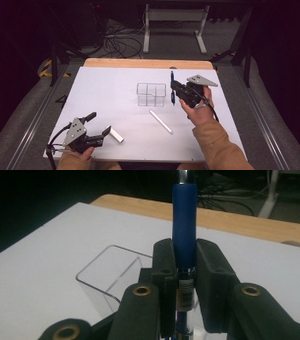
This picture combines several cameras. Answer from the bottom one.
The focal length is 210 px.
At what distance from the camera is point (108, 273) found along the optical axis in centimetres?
26.8

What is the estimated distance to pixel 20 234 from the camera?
828 millimetres

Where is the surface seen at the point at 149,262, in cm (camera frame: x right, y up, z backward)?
(-0.1, -0.9, -24.0)

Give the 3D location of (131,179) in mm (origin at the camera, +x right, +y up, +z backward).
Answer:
(-128, 526, -1466)

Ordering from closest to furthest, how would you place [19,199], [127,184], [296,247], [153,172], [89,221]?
[296,247]
[89,221]
[19,199]
[127,184]
[153,172]

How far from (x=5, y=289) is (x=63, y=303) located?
0.137 m

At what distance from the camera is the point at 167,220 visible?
0.466 m

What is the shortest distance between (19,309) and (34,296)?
2.8cm

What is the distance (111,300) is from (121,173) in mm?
1336

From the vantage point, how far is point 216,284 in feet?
0.237

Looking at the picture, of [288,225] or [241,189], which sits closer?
[288,225]

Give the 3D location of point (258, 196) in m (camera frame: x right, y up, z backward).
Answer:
(0.897, 0.480, -1.697)

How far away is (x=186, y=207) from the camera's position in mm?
81

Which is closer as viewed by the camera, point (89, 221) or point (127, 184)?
point (89, 221)

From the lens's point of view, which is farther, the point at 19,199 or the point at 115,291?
the point at 19,199

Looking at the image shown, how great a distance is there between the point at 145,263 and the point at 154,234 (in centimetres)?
20.2

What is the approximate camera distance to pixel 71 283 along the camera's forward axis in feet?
1.248

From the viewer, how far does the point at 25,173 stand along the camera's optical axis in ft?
2.733

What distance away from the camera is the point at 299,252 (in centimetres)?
32.6

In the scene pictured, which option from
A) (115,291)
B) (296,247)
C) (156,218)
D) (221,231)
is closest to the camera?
(115,291)

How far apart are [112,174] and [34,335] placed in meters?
1.206

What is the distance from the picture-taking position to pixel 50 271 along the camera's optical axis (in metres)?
0.415

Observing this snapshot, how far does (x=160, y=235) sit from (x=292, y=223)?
0.264 metres
